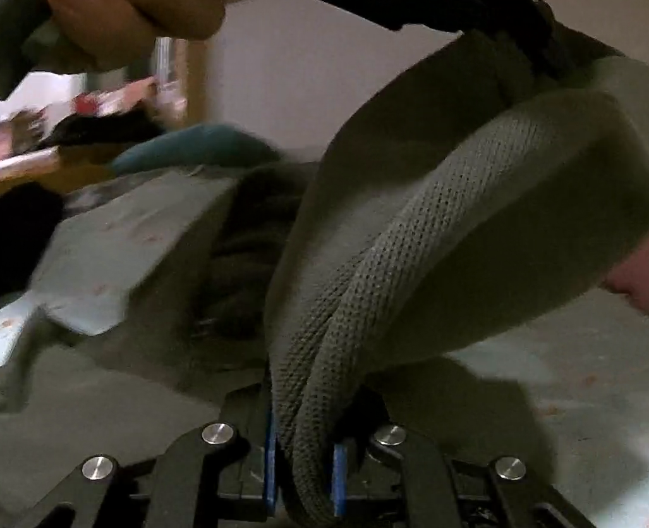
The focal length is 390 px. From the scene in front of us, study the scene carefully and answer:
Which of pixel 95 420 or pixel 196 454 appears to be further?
pixel 95 420

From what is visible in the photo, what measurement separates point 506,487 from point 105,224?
809 mm

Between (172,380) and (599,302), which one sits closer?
(172,380)

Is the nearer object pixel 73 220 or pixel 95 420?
pixel 95 420

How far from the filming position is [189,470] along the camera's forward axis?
2.64 inches

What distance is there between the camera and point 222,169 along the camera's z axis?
99.2 centimetres

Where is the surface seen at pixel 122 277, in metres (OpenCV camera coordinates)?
(-0.351, 0.022, 0.616)

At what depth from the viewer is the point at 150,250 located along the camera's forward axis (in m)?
0.638

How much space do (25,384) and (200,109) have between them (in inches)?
54.24

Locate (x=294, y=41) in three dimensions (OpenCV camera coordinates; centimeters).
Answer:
(-9.9, -78.7, 121.6)

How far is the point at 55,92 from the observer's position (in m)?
1.749

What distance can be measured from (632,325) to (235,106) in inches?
56.60

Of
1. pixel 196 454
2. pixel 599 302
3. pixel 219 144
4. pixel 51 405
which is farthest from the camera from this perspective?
pixel 219 144

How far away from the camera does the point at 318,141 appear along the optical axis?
4.238ft

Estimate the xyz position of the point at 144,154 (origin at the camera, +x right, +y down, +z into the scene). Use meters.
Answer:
(-0.527, -0.325, 1.031)

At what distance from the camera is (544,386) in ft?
1.195

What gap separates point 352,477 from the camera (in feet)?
0.240

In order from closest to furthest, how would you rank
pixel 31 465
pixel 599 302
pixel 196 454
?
pixel 196 454 < pixel 31 465 < pixel 599 302

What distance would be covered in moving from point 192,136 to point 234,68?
512 mm

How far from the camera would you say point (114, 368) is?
33.8 centimetres

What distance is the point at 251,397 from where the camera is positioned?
98 millimetres

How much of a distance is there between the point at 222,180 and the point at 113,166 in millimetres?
432

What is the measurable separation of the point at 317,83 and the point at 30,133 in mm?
1378
